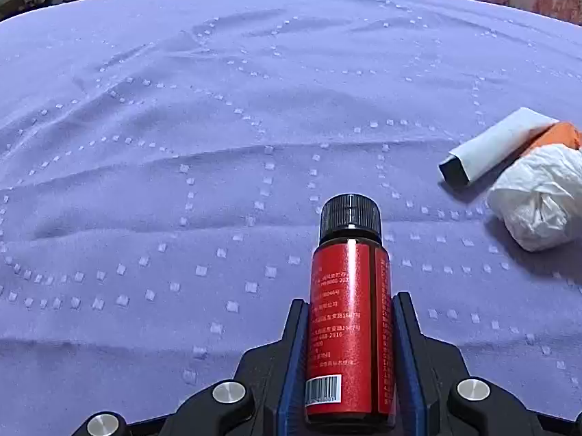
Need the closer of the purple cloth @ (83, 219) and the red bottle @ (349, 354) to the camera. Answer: red bottle
